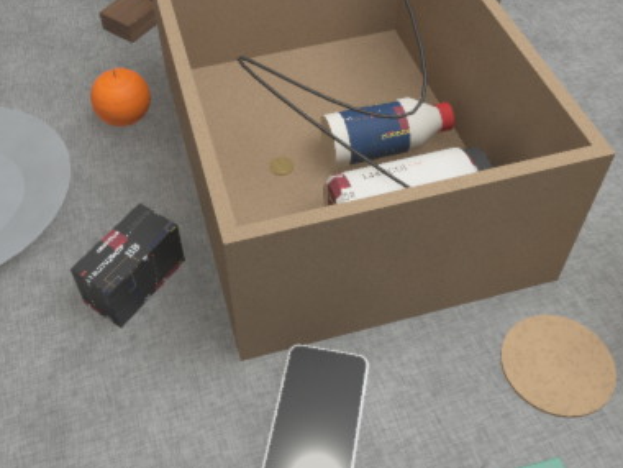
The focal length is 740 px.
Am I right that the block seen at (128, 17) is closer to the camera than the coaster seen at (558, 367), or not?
Nope
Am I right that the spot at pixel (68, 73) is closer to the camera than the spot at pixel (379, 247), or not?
Nope
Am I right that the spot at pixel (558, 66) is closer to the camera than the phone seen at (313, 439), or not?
Nope
